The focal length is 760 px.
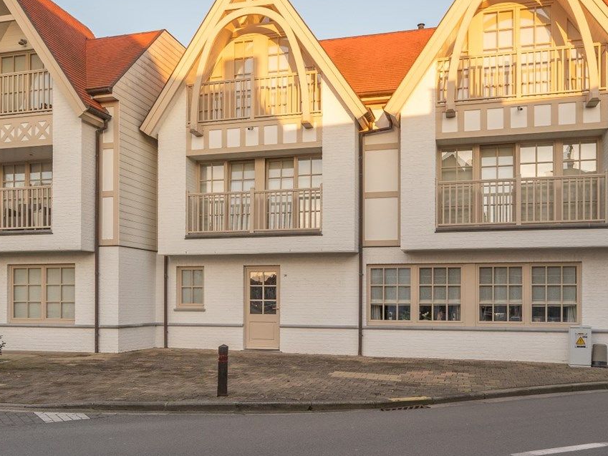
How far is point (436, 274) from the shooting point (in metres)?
18.1

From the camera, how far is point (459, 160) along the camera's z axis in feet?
59.7

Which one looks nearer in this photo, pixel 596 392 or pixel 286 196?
pixel 596 392

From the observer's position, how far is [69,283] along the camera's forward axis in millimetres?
19296

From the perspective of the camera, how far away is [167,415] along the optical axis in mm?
10723

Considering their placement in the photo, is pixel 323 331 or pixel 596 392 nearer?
pixel 596 392

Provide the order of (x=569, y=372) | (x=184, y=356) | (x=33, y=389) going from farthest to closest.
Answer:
(x=184, y=356)
(x=569, y=372)
(x=33, y=389)

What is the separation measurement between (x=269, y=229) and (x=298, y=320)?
2407mm

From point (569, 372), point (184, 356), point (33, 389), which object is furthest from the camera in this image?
point (184, 356)

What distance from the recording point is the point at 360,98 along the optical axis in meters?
19.2

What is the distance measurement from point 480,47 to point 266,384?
391 inches

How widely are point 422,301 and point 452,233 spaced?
1.92 meters

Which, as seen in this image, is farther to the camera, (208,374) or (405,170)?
(405,170)

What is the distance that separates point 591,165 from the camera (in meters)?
17.4

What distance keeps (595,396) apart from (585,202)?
5406 mm

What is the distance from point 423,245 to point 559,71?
495 centimetres

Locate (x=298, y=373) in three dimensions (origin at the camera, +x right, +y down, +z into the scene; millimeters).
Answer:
(-107, 2863, 14844)

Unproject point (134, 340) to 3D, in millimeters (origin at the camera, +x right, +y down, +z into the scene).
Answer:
(-4301, 2867, 19239)

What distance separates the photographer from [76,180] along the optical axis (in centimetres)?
1846

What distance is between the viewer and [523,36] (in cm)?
1795

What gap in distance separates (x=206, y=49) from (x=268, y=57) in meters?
1.61

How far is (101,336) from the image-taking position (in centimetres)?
1860

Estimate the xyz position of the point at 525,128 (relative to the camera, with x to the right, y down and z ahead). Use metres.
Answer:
(4.98, -2.24, 17.05)
